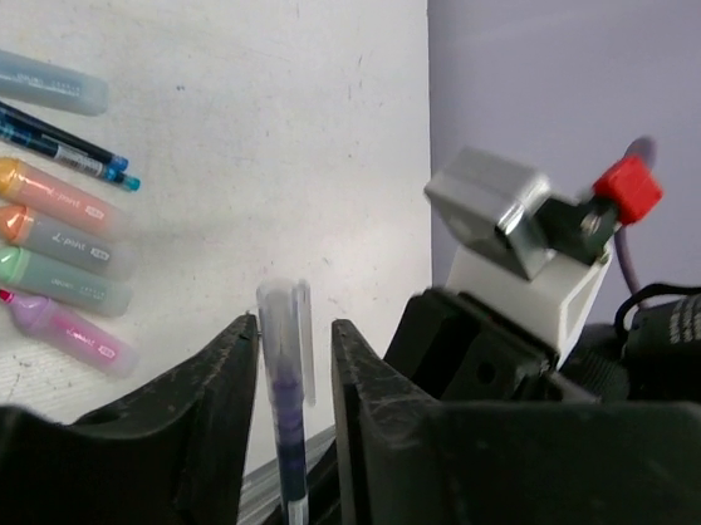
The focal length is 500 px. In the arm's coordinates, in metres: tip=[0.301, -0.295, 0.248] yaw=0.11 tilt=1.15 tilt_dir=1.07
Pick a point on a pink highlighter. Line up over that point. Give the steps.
Pink highlighter: at (39, 318)
Spot straight below the gripper: (4, 293)
Gap right in the image ≈ 0.017 m
Gap up in the image ≈ -0.016 m
Image right, in the arm's axes = (cos(yaw), sin(yaw)) = (cos(0.11), sin(0.11)) = (0.994, 0.110)
Image up, in the arm's axes = (-sin(yaw), cos(yaw)) = (-0.110, 0.994)
Move = gap right × image right + gap up × image up = 0.017 × (0.994, 0.110) + (-0.016) × (-0.110, 0.994) = (0.019, -0.014) m
Target = tip + move = (0.301, -0.295) + (0.019, -0.014) = (0.320, -0.309) m
Length of the move = √(0.019² + (-0.014)²) = 0.024 m
Already lined up (within 0.02 m)? 0.024 ≥ 0.02, so no
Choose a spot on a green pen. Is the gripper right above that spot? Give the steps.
Green pen: at (32, 271)
Spot straight below the gripper: (4, 293)
Gap right in the image ≈ 0.013 m
Gap up in the image ≈ 0.013 m
Image right, in the arm's axes = (cos(yaw), sin(yaw)) = (cos(0.11), sin(0.11)) = (0.994, 0.110)
Image up, in the arm's axes = (-sin(yaw), cos(yaw)) = (-0.110, 0.994)
Move = gap right × image right + gap up × image up = 0.013 × (0.994, 0.110) + 0.013 × (-0.110, 0.994) = (0.011, 0.014) m
Target = tip + move = (0.301, -0.295) + (0.011, 0.014) = (0.312, -0.281) m
Length of the move = √(0.011² + 0.014²) = 0.018 m
Lined up (within 0.02 m)? 0.018 < 0.02, so yes
